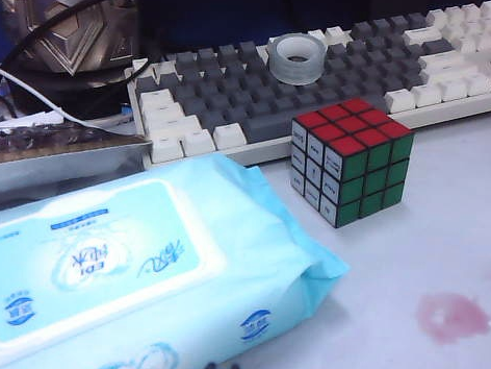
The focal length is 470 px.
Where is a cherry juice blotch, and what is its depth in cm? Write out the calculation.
Pixel: (454, 316)
Endpoints: (418, 322), (485, 312)
Apparent size = √((485 - 418)² + (322 - 312)²) = 68 px
True size ≈ 3.7 cm
Distance = focal length · true size / apparent size = 470 · 3.7 / 68 = 25.6 cm
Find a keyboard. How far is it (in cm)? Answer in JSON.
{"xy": [375, 74], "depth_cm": 39.8}
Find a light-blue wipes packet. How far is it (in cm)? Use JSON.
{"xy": [104, 283], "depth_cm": 20.6}
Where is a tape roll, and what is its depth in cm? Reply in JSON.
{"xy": [296, 59], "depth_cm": 41.1}
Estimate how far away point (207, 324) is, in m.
0.20
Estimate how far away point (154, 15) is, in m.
0.52
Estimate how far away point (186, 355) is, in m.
0.20
